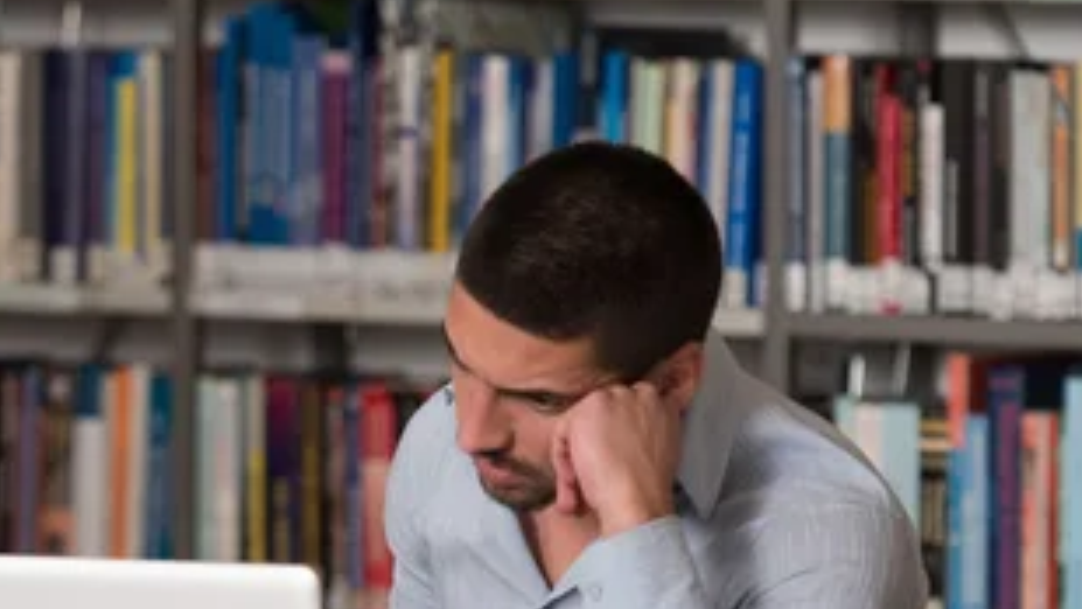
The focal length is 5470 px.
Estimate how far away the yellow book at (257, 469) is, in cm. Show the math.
Edges: (255, 375), (254, 562)
Physical size ≈ 16.9 cm
Size in pixels = √((255 − 254)² + (562 − 375)²) = 187 px
Distance from the camera = focal length × physical size / size in pixels = 5470 × 16.9 / 187 = 494.3 cm
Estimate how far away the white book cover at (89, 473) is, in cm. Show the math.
Edges: (89, 368), (89, 556)
Physical size ≈ 17.3 cm
Size in pixels = 556 − 368 = 188 px
Distance from the camera = focal length × physical size / size in pixels = 5470 × 17.3 / 188 = 503.4 cm
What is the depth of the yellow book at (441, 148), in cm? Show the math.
Edges: (442, 46), (439, 251)
Physical size ≈ 18.2 cm
Size in pixels = √((442 − 439)² + (251 − 46)²) = 205 px
Distance from the camera = focal length × physical size / size in pixels = 5470 × 18.2 / 205 = 485.6 cm
